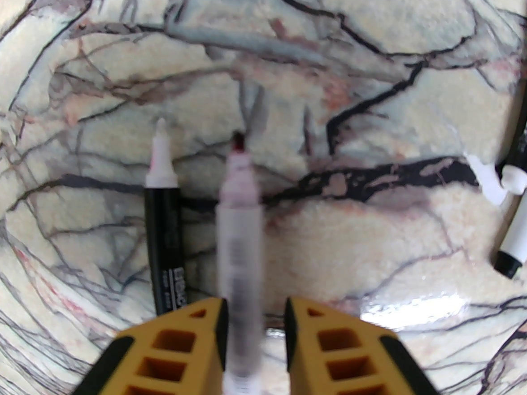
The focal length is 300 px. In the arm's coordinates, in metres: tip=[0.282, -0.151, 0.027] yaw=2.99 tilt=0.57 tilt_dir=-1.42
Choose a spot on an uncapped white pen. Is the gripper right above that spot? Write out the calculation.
Uncapped white pen: pixel (240, 227)
Spot straight below the gripper: (244, 293)
Error right in the image ≈ -0.001 m
Error up in the image ≈ 0.023 m
Image right, in the arm's axes = (cos(yaw), sin(yaw)) = (cos(2.99), sin(2.99)) = (-0.989, 0.151)
Image up, in the arm's axes = (-sin(yaw), cos(yaw)) = (-0.151, -0.989)
Move = error right × image right + error up × image up = -0.001 × (-0.989, 0.151) + 0.023 × (-0.151, -0.989) = (-0.002, -0.023) m
Target = tip + move = (0.282, -0.151) + (-0.002, -0.023) = (0.280, -0.174) m
Distance to move = √((-0.002)² + (-0.023)²) = 0.023 m
Lined up (within 0.02 m)? 0.023 ≥ 0.02, so no
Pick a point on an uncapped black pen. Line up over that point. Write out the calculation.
Uncapped black pen: pixel (164, 227)
Spot straight below the gripper: (244, 293)
Error right in the image ≈ -0.030 m
Error up in the image ≈ 0.022 m
Image right, in the arm's axes = (cos(yaw), sin(yaw)) = (cos(2.99), sin(2.99)) = (-0.989, 0.151)
Image up, in the arm's axes = (-sin(yaw), cos(yaw)) = (-0.151, -0.989)
Move = error right × image right + error up × image up = -0.030 × (-0.989, 0.151) + 0.022 × (-0.151, -0.989) = (0.026, -0.026) m
Target = tip + move = (0.282, -0.151) + (0.026, -0.026) = (0.308, -0.177) m
Distance to move = √(0.026² + (-0.026)²) = 0.037 m
Lined up to begin with (within 0.02 m)? 0.037 ≥ 0.02, so no
